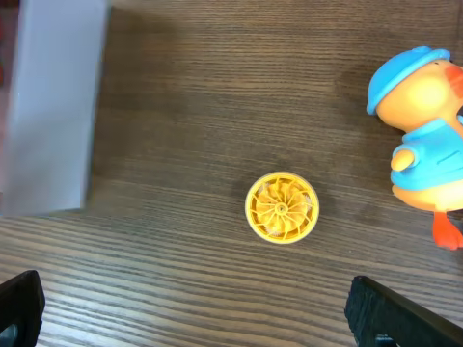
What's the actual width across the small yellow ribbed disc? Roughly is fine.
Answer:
Looks like 5 centimetres.
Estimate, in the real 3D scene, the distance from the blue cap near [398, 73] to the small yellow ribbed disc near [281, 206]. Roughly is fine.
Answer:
roughly 11 centimetres
